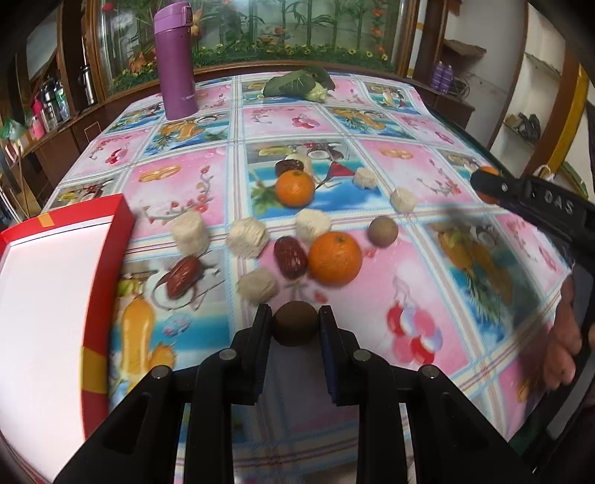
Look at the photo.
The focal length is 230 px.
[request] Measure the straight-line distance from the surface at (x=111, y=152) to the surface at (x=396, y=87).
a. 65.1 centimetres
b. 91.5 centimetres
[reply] a.
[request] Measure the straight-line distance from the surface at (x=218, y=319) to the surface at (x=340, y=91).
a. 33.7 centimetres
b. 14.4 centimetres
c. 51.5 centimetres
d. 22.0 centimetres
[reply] c.
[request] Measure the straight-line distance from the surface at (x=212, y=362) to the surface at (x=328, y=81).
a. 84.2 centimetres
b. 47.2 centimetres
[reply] b.
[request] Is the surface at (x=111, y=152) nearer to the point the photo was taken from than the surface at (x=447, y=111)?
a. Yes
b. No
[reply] a.
